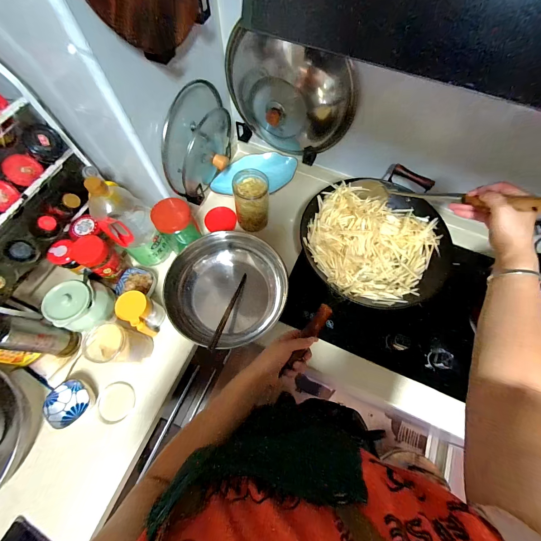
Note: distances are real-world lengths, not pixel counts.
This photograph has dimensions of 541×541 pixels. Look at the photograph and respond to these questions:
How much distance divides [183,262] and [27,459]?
0.54 m

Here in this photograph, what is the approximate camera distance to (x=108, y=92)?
43.4 cm

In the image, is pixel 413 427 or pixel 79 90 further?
pixel 413 427

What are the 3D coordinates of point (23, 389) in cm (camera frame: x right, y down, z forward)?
(-57.8, 27.8, 60.0)

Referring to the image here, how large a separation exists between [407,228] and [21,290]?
1.03 m

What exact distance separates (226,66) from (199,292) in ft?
2.38

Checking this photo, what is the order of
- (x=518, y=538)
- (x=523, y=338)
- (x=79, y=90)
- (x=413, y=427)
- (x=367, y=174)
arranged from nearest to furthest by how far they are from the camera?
(x=518, y=538), (x=523, y=338), (x=79, y=90), (x=367, y=174), (x=413, y=427)

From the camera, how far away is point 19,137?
0.58m

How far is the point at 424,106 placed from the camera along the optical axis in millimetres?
747

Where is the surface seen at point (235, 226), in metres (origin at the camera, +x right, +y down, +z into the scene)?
(-0.108, -0.138, 0.801)

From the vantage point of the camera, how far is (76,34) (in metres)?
0.36

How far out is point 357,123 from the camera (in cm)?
86.3

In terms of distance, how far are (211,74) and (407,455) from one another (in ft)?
4.91

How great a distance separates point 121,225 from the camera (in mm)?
596

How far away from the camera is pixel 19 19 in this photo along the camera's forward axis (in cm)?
44.8

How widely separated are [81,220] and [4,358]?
35.6 cm

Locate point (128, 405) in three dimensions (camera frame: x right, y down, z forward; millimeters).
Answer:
(-335, 319, 604)

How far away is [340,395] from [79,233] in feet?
4.24

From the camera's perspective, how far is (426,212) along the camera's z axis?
652 mm

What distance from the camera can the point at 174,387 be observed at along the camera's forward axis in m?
0.66

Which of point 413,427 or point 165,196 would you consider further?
point 413,427

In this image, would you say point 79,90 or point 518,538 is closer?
point 518,538

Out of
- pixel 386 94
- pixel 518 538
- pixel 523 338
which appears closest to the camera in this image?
pixel 518 538
